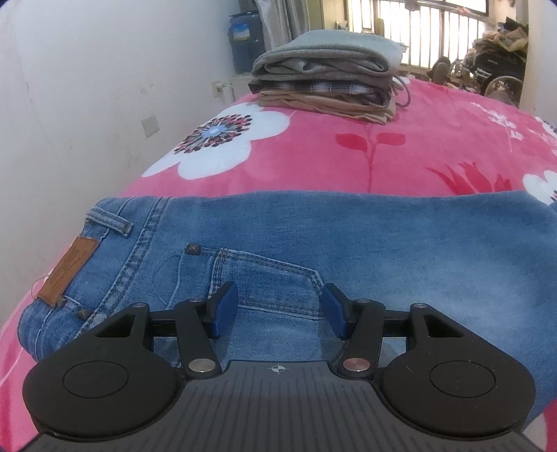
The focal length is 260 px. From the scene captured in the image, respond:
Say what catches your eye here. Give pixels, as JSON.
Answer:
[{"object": "barred window", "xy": [434, 31]}]

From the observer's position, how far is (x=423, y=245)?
0.16 metres

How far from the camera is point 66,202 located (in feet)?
2.38

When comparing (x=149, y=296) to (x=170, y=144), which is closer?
(x=149, y=296)

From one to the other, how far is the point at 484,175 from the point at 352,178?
0.598 feet

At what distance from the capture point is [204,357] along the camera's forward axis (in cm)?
6.5

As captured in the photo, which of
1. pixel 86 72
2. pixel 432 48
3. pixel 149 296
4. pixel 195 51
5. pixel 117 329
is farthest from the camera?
pixel 432 48

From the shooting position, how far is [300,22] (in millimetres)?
1202

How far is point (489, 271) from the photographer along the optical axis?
5.42 inches

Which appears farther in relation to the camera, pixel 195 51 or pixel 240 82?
pixel 240 82

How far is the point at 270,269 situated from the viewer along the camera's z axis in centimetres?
15.5

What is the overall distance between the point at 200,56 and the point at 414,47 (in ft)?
8.53

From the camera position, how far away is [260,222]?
170mm

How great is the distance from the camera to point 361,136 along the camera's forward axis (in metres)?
0.32

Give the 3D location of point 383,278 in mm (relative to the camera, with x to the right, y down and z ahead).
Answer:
(63, 30, 148)

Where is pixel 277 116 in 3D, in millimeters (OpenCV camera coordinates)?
(-3, -177, 384)

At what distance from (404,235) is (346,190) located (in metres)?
0.09

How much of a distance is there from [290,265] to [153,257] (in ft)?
0.30
